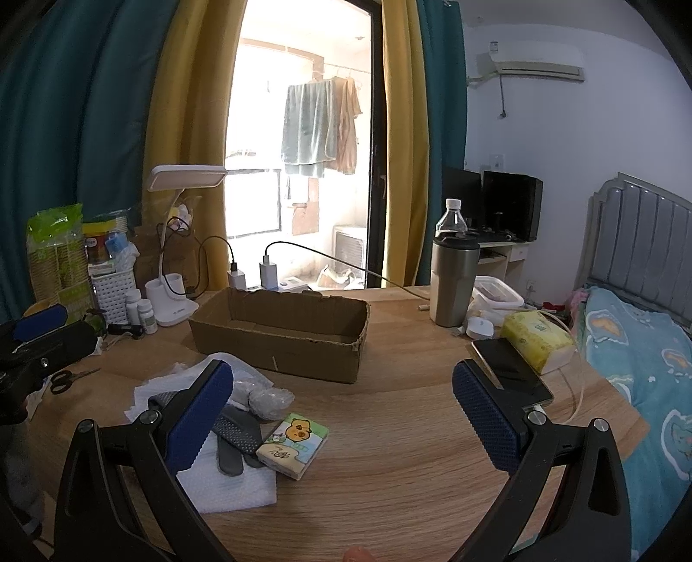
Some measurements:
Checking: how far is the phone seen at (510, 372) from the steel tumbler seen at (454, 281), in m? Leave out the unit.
0.182
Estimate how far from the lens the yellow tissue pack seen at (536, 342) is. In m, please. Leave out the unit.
0.321
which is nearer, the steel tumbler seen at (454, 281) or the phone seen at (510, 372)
phone
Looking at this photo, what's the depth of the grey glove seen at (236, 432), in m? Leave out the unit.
0.228
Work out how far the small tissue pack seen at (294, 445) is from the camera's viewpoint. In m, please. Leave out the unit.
0.214
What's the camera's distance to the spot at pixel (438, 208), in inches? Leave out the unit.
45.4
